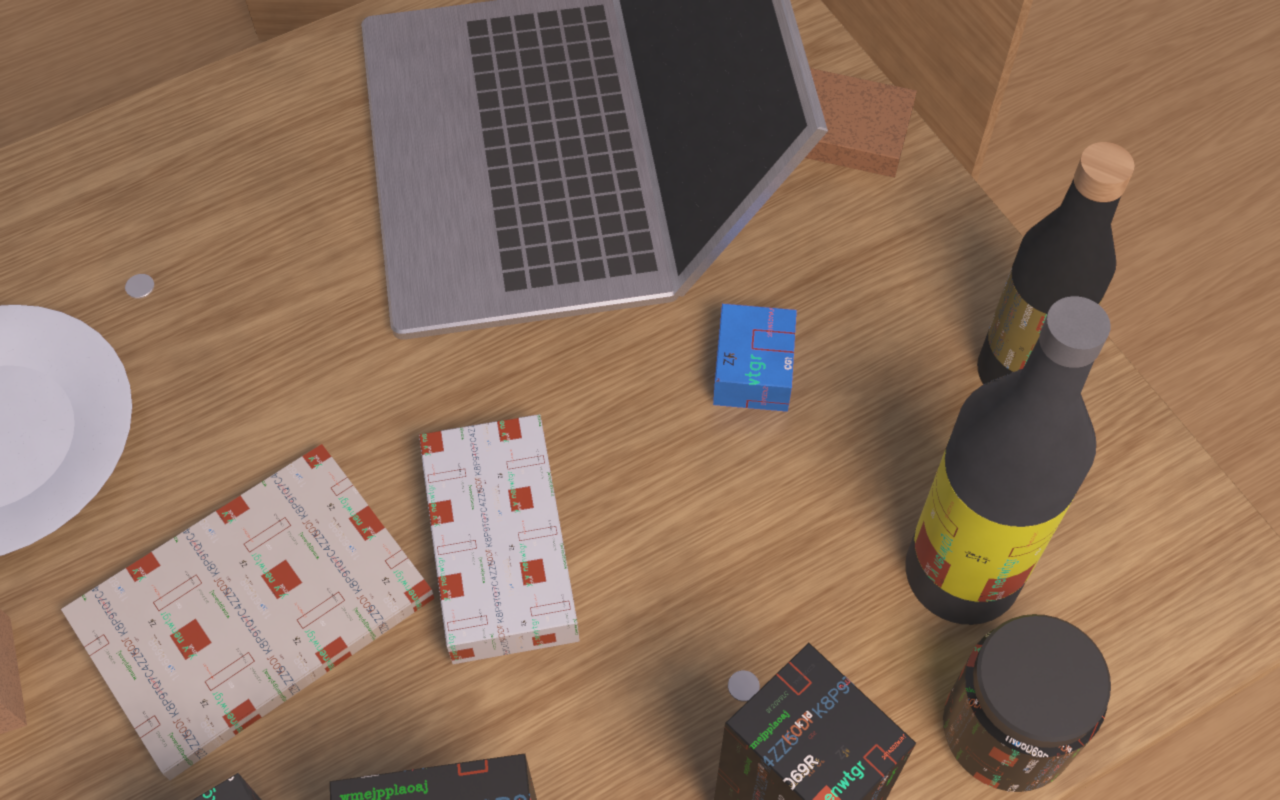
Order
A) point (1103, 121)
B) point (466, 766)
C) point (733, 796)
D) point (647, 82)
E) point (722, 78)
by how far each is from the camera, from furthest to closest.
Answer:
point (1103, 121), point (647, 82), point (722, 78), point (733, 796), point (466, 766)

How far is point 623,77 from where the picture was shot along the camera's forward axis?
1.171 metres

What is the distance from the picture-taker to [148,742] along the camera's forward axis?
907 millimetres

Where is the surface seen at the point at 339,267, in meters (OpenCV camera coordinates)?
(-0.221, -0.097, 1.098)

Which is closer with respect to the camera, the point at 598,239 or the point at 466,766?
the point at 466,766

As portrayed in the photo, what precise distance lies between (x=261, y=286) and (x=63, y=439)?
6.88 inches

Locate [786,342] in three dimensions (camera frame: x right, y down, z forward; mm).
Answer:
(100, -39, 1023)

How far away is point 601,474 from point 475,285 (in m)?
0.173

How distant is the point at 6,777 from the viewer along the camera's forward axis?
2.996 feet

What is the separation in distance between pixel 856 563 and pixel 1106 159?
30.2 centimetres

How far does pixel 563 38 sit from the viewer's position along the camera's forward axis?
1.191 metres

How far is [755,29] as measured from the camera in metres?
1.011

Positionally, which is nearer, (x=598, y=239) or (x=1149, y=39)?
(x=598, y=239)

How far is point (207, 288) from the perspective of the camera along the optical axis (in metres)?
1.089

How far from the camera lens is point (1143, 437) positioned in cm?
102.5

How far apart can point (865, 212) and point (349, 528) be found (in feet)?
1.466

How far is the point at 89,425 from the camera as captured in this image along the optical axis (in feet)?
3.358
